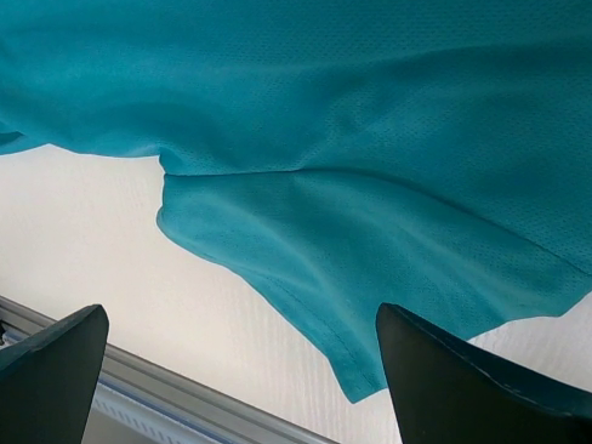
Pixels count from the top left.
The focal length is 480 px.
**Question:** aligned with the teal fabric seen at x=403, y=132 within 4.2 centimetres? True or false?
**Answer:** false

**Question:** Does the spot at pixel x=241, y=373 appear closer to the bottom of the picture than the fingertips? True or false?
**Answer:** true

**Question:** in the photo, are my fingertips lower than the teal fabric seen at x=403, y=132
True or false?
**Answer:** true

